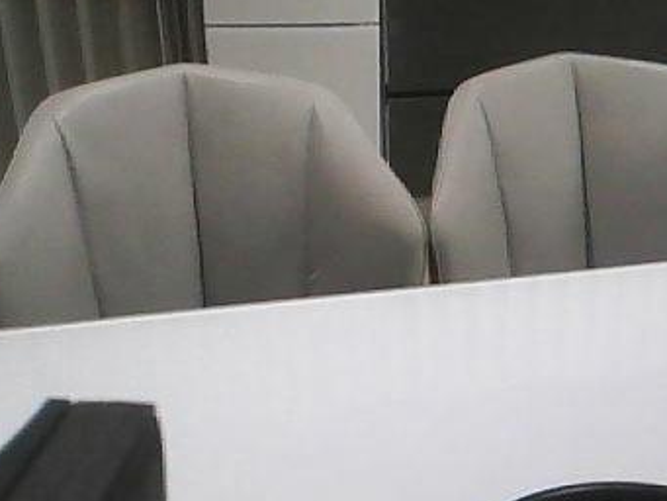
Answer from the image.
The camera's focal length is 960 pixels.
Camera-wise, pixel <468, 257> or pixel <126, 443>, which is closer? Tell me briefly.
That would be pixel <126, 443>.
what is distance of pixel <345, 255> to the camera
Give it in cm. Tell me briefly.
Roughly 113.8 centimetres.
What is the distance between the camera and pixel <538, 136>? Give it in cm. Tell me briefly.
It's 123.0 centimetres away.
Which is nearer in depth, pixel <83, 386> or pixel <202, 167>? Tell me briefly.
It's pixel <83, 386>.
